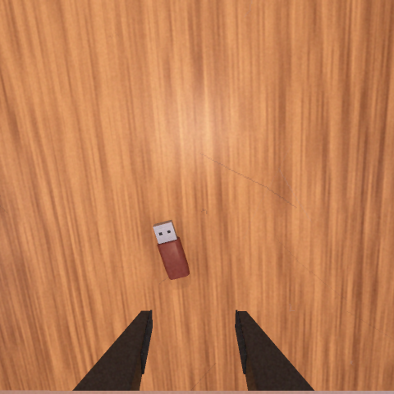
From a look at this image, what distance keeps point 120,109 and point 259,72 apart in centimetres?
8.0

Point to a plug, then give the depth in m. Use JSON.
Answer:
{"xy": [170, 250], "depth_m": 0.209}

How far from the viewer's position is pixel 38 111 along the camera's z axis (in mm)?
196

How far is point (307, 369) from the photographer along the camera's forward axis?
0.241 meters

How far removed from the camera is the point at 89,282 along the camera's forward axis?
226 millimetres

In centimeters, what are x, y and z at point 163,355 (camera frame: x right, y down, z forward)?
(-2.4, 11.1, 24.0)

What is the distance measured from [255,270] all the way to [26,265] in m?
0.150

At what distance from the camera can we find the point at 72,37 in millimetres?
184

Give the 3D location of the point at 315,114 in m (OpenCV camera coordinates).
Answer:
(0.067, -0.047, 0.193)

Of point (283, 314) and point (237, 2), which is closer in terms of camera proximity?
point (237, 2)

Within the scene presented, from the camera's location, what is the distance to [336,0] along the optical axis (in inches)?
6.97

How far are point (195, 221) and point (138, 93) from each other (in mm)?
83

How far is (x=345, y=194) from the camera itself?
205mm

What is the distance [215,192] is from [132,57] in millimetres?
90

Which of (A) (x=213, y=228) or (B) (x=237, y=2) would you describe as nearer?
(B) (x=237, y=2)

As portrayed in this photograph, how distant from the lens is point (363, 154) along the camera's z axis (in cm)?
19.9

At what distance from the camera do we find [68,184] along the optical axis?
0.207m

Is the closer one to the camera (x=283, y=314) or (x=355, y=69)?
(x=355, y=69)
